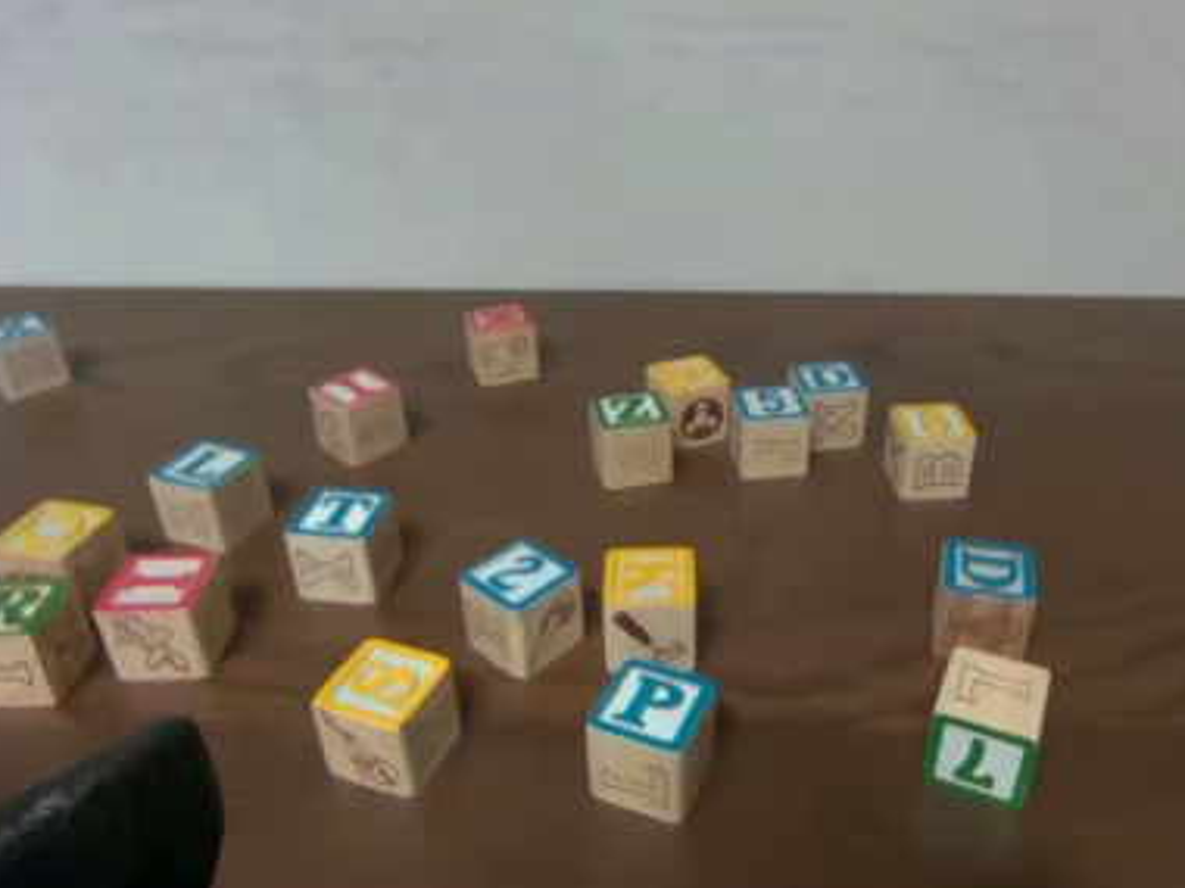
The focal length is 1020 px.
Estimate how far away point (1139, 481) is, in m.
0.457
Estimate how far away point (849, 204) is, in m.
0.602
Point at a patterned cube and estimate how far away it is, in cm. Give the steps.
Location: (519, 590)
Endpoints: (473, 640), (576, 571)
Apparent size = sqrt((576 - 473)^2 + (640 - 571)^2) = 124 px
Physical size ≈ 4.3 cm
Distance = focal length * physical size / apparent size = 1020 * 4.3 / 124 = 35.4 cm
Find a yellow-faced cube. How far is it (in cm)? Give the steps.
Location: (650, 571)
Endpoints: (603, 609), (693, 609)
Apparent size = 693 - 603 = 90 px
Physical size ≈ 2.9 cm
Distance = focal length * physical size / apparent size = 1020 * 2.9 / 90 = 32.9 cm
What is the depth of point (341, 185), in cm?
58.9
